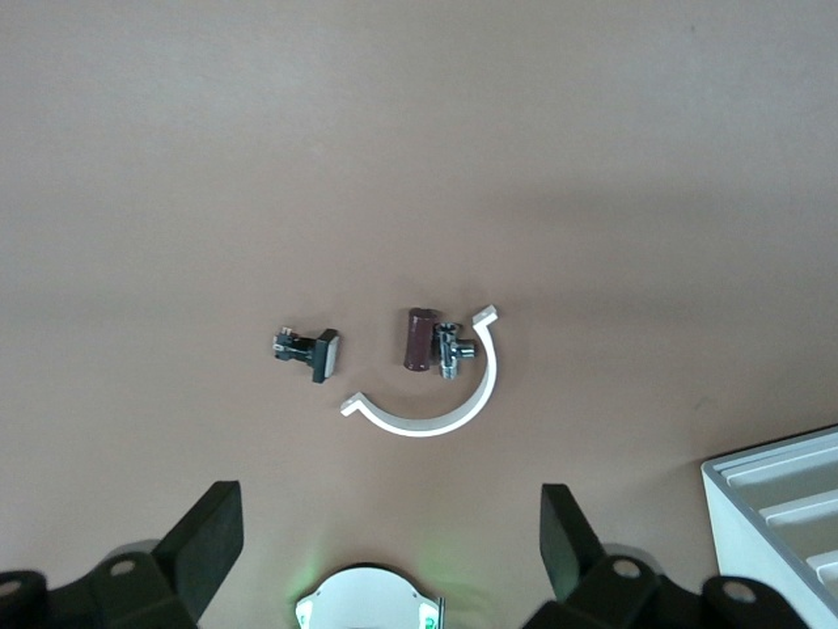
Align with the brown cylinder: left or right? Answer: right
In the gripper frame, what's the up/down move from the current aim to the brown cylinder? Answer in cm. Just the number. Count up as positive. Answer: +3
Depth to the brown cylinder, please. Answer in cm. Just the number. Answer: 51
